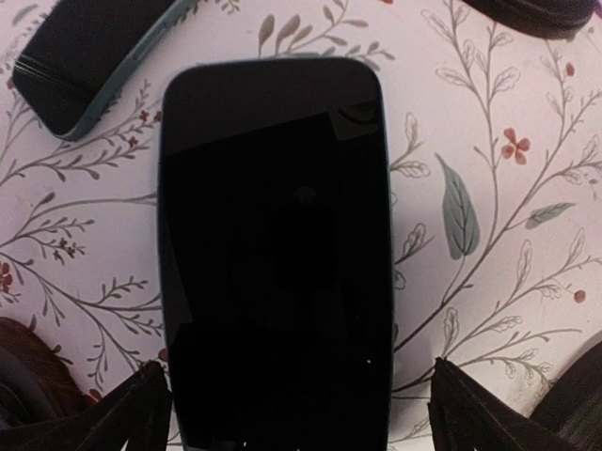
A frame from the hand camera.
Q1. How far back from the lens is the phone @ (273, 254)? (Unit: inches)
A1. 3.6 inches or so.

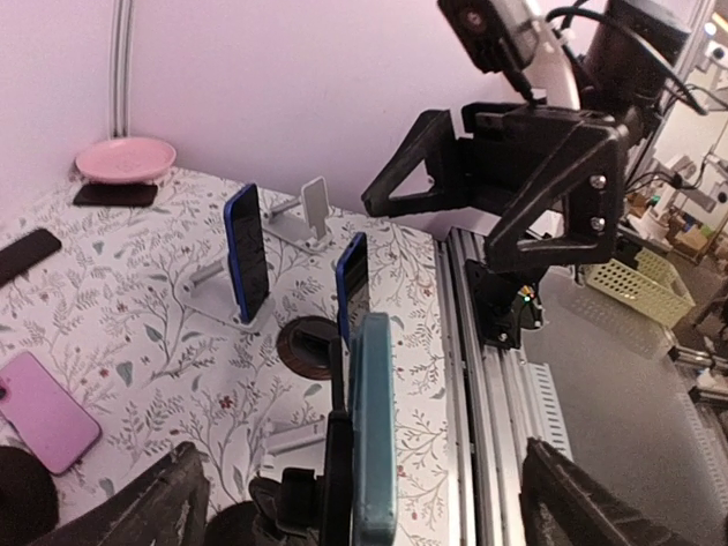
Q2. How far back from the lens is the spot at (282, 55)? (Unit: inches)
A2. 23.7 inches or so.

